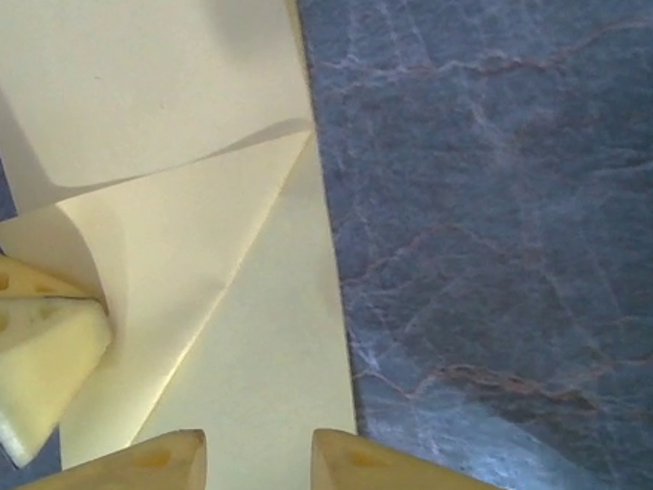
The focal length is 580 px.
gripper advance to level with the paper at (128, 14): 7.9 cm
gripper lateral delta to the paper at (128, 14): left 3.1 cm
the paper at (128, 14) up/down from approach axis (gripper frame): up 6.1 cm
